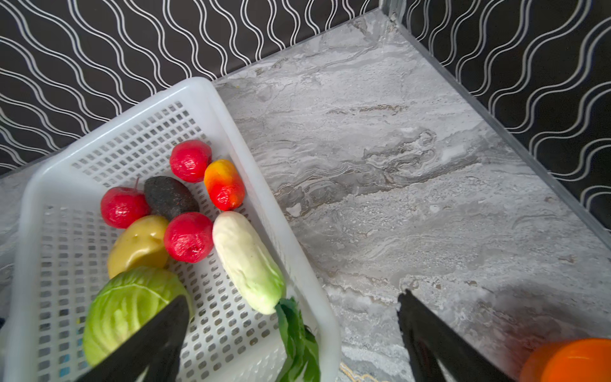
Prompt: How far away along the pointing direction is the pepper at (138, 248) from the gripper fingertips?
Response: About 13.9cm, forward only.

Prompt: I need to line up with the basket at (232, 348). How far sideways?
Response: For the basket at (232, 348): 6.9cm to the left.

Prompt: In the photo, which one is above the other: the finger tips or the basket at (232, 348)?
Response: The finger tips appear above the basket at (232, 348) in the photo.

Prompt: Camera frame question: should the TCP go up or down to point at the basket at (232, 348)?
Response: Direction: down.

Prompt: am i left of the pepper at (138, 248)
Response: no

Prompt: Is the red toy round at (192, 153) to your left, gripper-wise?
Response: yes

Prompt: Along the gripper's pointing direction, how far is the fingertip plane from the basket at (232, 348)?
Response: Something like 7.8cm.

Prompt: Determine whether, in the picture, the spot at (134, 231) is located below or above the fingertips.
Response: In the picture, the spot at (134, 231) is above the fingertips.

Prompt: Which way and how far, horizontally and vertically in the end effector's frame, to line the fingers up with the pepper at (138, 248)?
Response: Go 18.6cm to the left and 9.4cm down.

